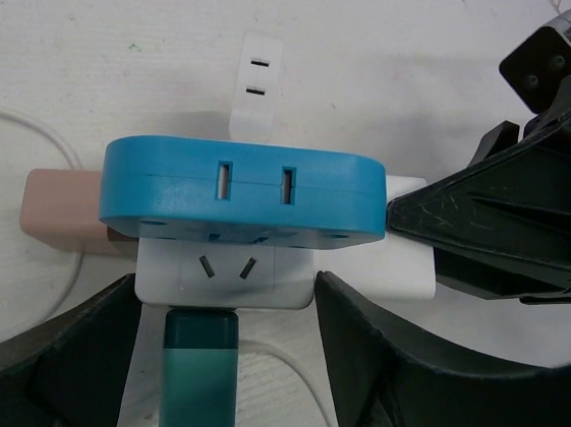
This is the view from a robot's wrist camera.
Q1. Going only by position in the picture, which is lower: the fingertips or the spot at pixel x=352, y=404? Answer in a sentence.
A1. The spot at pixel x=352, y=404 is lower in the picture.

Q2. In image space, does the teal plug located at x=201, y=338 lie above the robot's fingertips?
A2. No.

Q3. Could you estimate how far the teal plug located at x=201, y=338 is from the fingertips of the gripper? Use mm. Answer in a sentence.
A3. From the end effector fingertips to the teal plug located at x=201, y=338 it is 27 millimeters.

